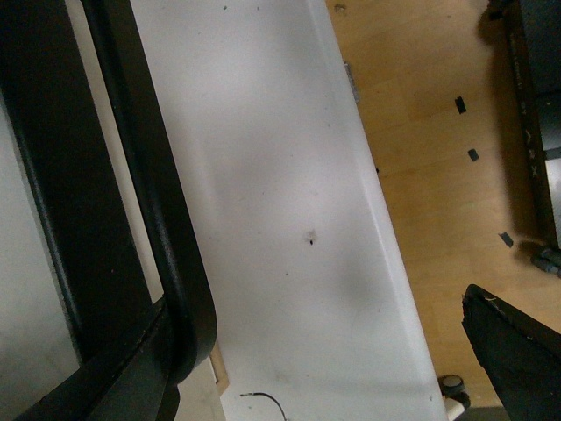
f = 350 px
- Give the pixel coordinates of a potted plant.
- no potted plant in this image
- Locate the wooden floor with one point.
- (438, 132)
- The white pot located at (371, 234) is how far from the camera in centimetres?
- not in this picture
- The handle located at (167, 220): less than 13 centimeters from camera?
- yes
